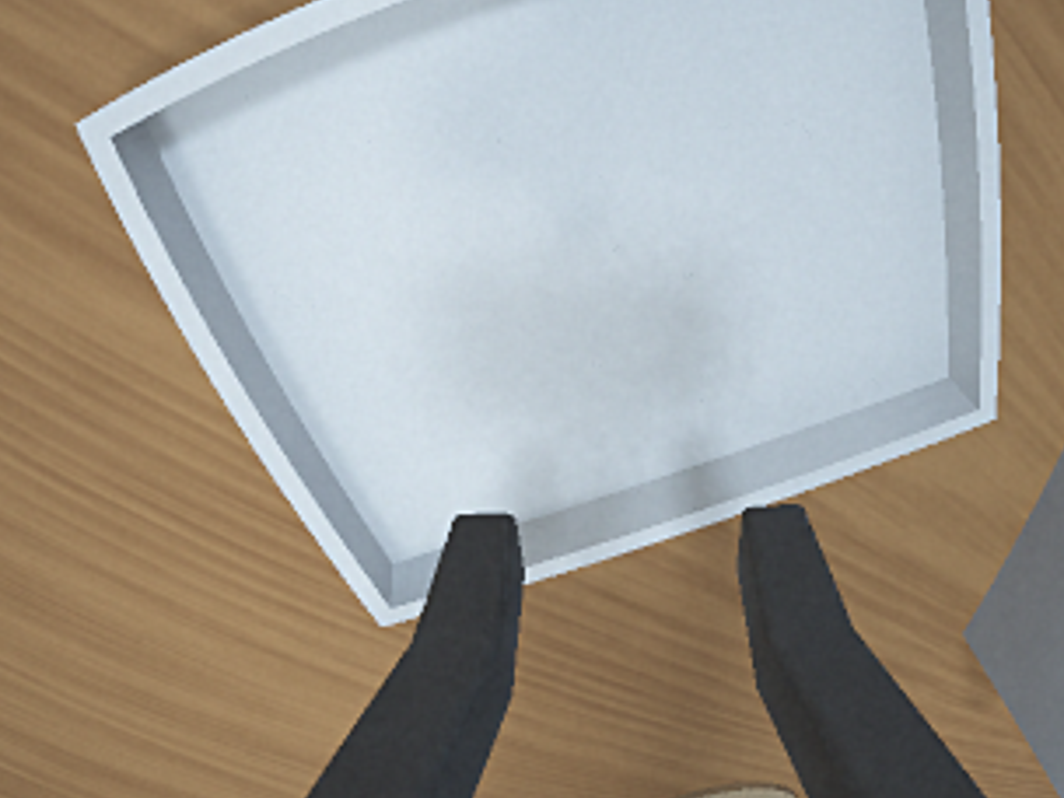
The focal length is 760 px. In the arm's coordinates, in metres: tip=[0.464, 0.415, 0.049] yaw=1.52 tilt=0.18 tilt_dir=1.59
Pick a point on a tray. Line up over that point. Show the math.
Tray: at (593, 218)
Spot straight below the gripper: (561, 299)
Gap right in the image ≈ 0.007 m
Gap up in the image ≈ 0.016 m
Image right, in the arm's axes = (cos(yaw), sin(yaw)) = (cos(1.52), sin(1.52)) = (0.051, 0.999)
Image up, in the arm's axes = (-sin(yaw), cos(yaw)) = (-0.999, 0.051)
Move = gap right × image right + gap up × image up = 0.007 × (0.051, 0.999) + 0.016 × (-0.999, 0.051) = (-0.016, 0.008) m
New position = tip + move = (0.464, 0.415) + (-0.016, 0.008) = (0.448, 0.423) m
Distance to move = √((-0.016)² + 0.008²) = 0.018 m
Lined up already (within 0.02 m)? 0.018 < 0.02, so yes
